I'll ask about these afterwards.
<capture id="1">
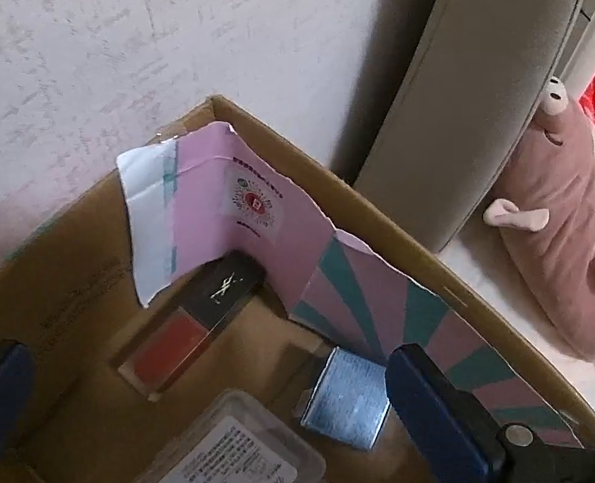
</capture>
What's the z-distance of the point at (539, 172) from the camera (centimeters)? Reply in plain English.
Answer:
The point at (539, 172) has a depth from the camera of 44.4 cm.
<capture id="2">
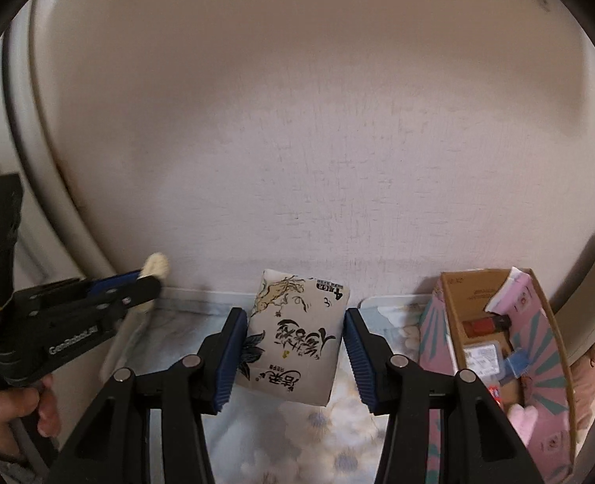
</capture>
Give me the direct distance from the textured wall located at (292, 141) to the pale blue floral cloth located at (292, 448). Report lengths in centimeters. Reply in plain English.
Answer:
distance from the textured wall located at (292, 141) to the pale blue floral cloth located at (292, 448) is roughly 35.2 cm
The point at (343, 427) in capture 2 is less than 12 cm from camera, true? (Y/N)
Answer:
N.
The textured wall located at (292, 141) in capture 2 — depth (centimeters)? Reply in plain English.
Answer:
The depth of the textured wall located at (292, 141) in capture 2 is 22.4 cm.
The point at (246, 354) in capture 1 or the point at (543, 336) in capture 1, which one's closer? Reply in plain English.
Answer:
Of the two, the point at (543, 336) in capture 1 and the point at (246, 354) in capture 1, the one nearest the camera is the point at (246, 354) in capture 1.
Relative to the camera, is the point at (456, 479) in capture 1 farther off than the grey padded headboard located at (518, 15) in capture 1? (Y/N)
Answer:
N.
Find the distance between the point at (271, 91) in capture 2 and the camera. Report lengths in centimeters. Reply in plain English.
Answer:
From the lens, the point at (271, 91) in capture 2 is about 19.2 cm away.
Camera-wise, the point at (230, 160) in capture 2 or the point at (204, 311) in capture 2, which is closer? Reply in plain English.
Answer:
Looking at the point at (230, 160) in capture 2 and the point at (204, 311) in capture 2, what sits nearer the lens is the point at (230, 160) in capture 2.
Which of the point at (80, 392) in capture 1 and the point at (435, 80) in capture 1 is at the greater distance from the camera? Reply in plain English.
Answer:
As for the point at (80, 392) in capture 1 and the point at (435, 80) in capture 1, the farther away is the point at (435, 80) in capture 1.
